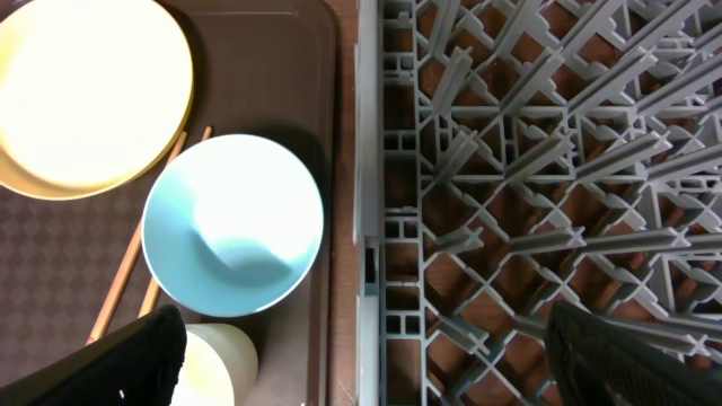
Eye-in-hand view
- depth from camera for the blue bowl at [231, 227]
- About 28.1 centimetres.
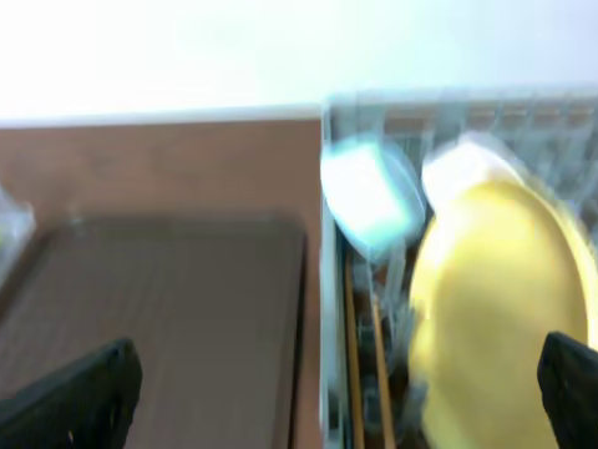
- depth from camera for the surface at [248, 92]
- About 59.6 centimetres.
